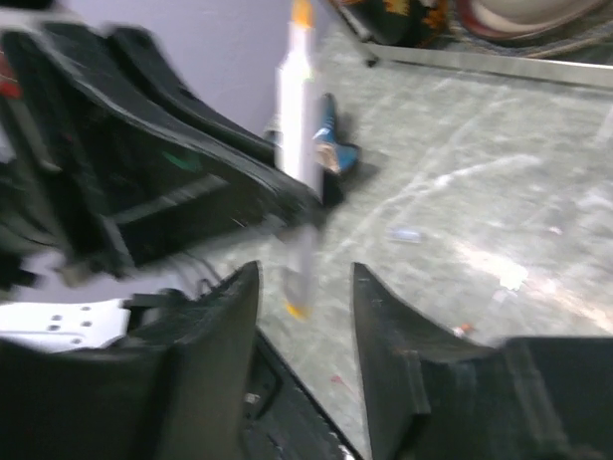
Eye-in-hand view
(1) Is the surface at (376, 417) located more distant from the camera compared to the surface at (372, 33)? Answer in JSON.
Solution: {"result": false}
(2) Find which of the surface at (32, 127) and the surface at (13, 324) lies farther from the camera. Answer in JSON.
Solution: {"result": "surface at (13, 324)"}
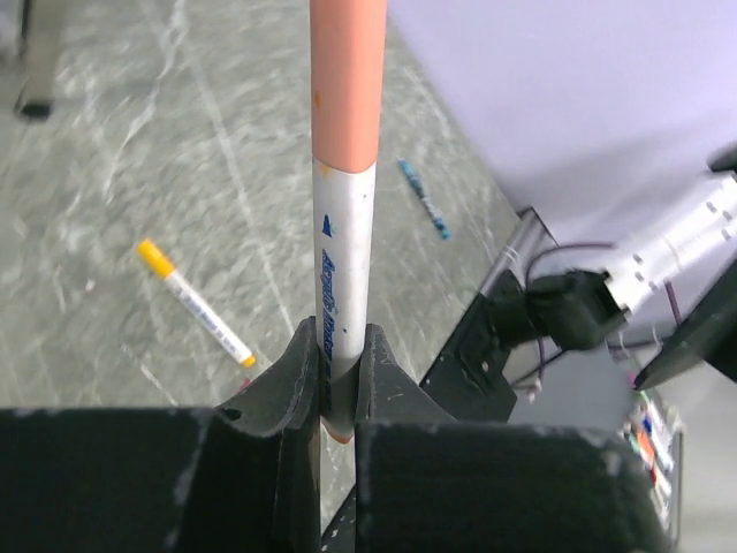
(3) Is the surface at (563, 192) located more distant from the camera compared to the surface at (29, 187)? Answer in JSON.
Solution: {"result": true}
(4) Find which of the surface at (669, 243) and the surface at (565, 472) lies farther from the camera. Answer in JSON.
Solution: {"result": "surface at (669, 243)"}
